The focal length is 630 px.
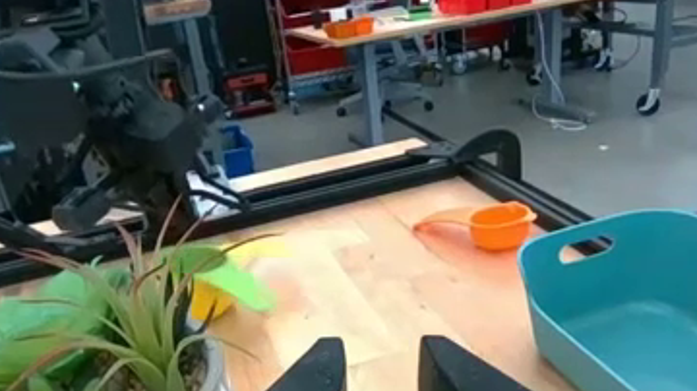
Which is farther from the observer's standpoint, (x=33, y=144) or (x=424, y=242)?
(x=424, y=242)

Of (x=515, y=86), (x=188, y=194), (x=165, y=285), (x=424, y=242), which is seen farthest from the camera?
(x=515, y=86)

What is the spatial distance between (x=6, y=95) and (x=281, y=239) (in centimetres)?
33.1

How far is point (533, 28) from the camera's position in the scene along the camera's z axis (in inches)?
151.97

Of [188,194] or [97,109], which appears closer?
[97,109]

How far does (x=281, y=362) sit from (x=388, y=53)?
3831 mm

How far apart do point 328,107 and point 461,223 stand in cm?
356.1

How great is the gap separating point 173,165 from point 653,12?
4.107m

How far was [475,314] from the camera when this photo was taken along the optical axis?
513mm

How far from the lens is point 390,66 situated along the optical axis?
4.180 metres

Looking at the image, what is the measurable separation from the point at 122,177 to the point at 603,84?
13.067ft

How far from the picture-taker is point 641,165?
2833 mm

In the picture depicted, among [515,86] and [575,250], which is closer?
[575,250]

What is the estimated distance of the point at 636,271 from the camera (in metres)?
0.478

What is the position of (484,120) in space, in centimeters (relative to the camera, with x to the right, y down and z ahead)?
(76.6, -41.4, 364.1)

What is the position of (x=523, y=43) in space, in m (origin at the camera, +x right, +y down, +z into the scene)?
(1.171, -1.012, 4.379)

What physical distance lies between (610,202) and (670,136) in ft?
2.764

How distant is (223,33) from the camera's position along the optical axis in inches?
151.35

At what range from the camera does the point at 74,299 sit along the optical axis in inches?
10.90

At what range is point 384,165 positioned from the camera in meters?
0.825

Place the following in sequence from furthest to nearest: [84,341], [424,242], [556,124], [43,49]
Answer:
1. [556,124]
2. [424,242]
3. [43,49]
4. [84,341]

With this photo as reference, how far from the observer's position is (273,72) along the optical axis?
157.70 inches

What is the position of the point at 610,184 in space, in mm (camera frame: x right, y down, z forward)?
(1089, -39, 2676)
